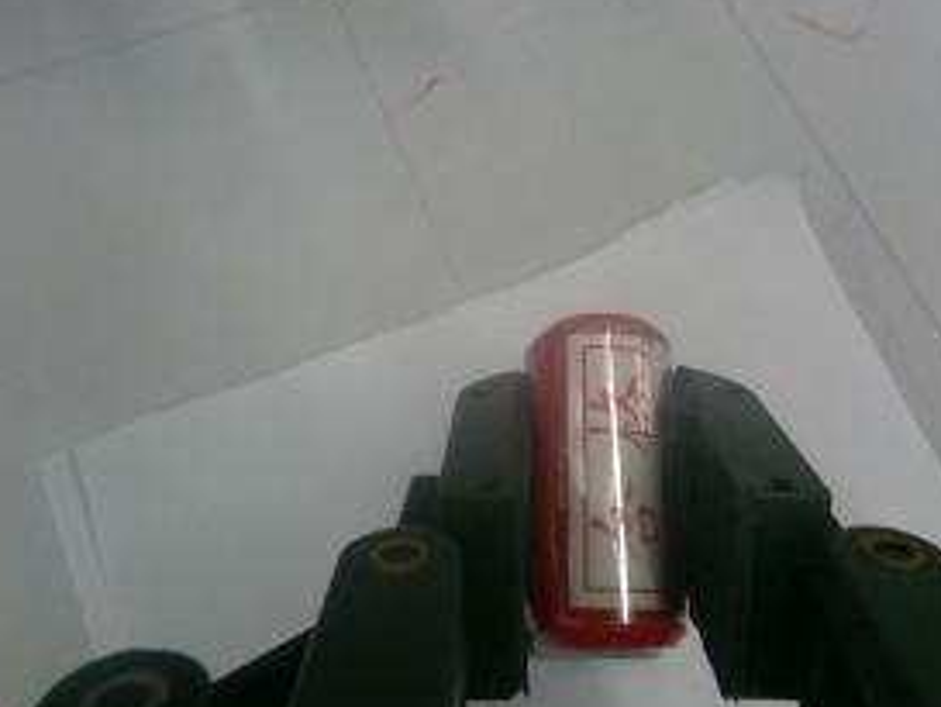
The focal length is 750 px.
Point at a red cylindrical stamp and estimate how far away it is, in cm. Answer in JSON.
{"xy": [598, 360], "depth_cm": 9.5}
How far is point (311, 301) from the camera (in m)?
0.157
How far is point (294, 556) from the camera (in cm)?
13.7
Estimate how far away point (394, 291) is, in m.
0.158
